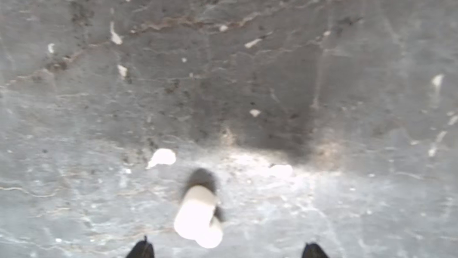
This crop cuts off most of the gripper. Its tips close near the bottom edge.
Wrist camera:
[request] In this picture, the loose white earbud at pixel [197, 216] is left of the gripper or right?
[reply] For the loose white earbud at pixel [197, 216], it's left.
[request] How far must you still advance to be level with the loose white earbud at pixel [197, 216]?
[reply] It's 2.7 centimeters.
